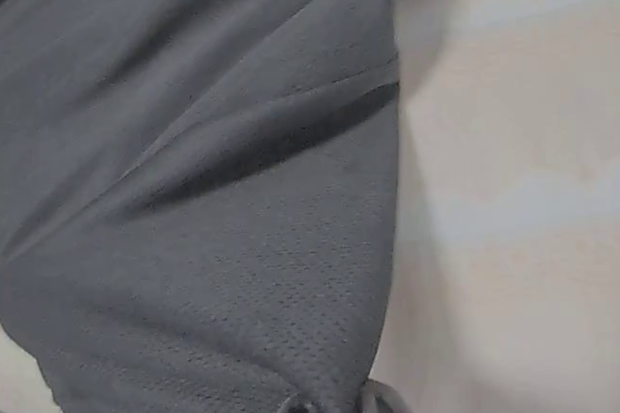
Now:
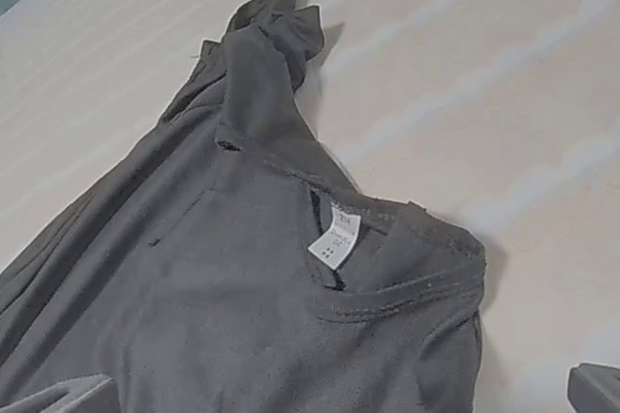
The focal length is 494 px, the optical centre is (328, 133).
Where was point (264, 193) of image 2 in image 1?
out of view
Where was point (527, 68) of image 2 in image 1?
out of view
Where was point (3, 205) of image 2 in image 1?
out of view
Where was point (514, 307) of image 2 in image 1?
out of view
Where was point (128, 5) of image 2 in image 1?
out of view
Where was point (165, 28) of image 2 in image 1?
out of view
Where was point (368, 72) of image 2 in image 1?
out of view
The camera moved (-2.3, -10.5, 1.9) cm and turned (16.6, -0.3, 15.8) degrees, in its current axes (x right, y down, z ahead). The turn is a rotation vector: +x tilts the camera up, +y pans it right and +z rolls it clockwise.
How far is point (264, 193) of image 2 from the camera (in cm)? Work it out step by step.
Same point in image 1: out of view, so can't triangulate
Depth ≈ 28.9 cm
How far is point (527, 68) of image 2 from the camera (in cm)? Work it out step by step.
Same point in image 1: out of view, so can't triangulate
Depth ≈ 25.3 cm
